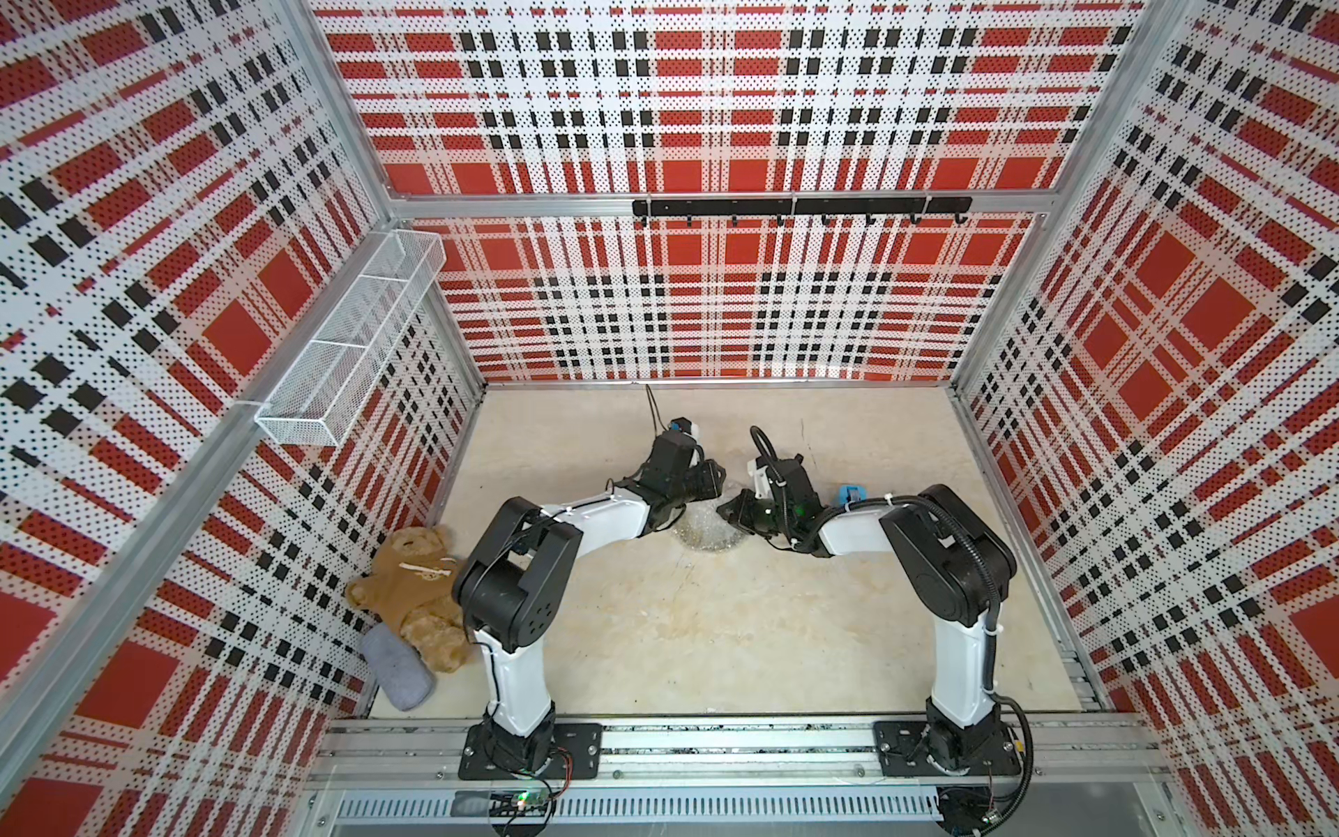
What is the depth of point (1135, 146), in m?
0.78
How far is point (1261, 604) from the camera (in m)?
0.61
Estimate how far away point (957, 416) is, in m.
1.20
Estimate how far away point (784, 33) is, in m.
0.73
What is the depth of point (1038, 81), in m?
0.79
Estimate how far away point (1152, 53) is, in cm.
73.3
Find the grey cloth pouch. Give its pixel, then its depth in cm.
(401, 670), 80.3 cm
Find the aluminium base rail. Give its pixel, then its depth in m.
(398, 775), 0.733 m
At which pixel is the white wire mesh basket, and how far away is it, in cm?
(316, 403), 69.4 cm
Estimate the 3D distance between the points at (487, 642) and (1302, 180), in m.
1.02
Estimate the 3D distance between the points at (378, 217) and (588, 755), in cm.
95.7
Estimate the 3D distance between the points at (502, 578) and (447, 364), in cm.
80.8
